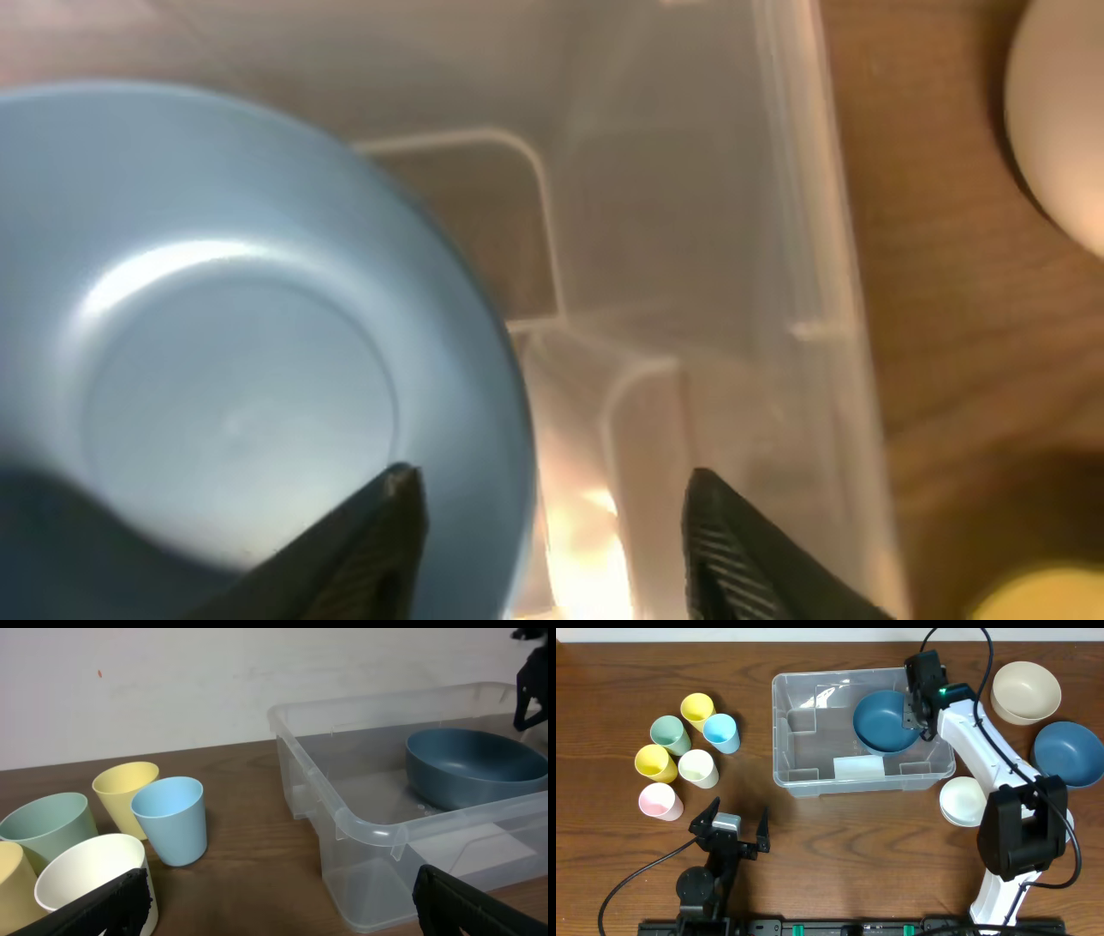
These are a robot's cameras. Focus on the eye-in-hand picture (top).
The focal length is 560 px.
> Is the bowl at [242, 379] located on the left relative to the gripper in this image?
Yes.
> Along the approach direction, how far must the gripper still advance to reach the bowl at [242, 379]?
3.2 in along the approach axis.
